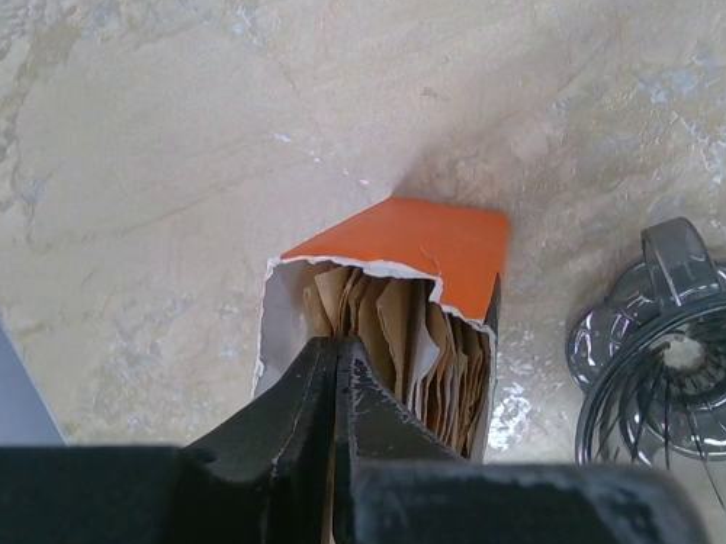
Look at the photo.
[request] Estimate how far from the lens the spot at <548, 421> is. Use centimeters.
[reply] The camera is 26.5 centimeters from the spot at <548, 421>.
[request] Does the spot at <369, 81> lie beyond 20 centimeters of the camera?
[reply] Yes
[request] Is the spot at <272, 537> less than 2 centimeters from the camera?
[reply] No
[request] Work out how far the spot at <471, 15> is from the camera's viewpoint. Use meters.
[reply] Somewhere near 0.230 meters.
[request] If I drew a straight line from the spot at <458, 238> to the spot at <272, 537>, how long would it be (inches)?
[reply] Close to 5.8 inches.
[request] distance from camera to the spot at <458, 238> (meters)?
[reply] Roughly 0.188 meters from the viewpoint.
